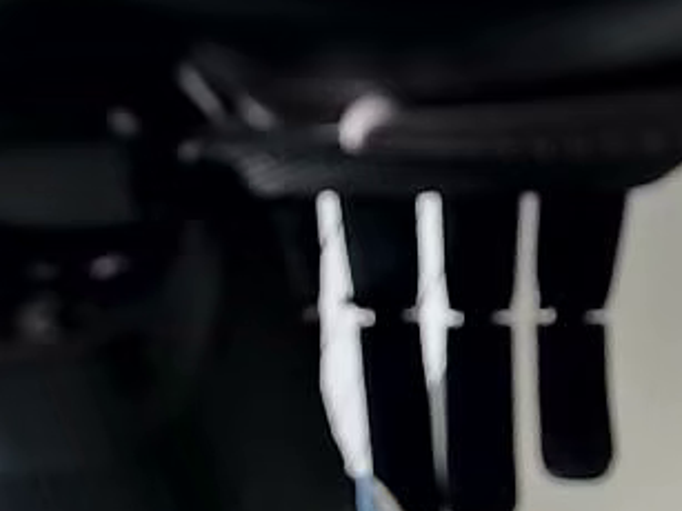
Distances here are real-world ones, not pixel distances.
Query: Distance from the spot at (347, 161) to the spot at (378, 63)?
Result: about 1.5 centimeters
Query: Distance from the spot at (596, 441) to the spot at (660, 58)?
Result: about 9.1 centimeters
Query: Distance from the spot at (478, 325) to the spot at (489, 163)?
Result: about 4.4 centimeters
